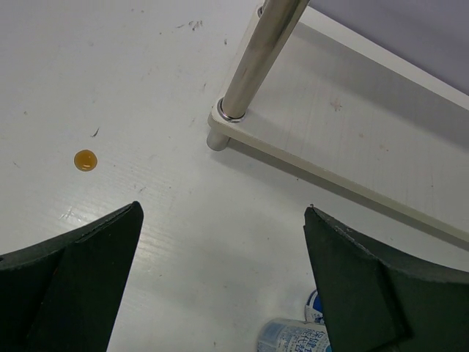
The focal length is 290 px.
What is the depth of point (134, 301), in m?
0.256
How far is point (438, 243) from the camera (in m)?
0.385
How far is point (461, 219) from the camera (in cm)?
32.3
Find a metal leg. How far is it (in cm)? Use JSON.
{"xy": [281, 16], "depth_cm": 18.1}
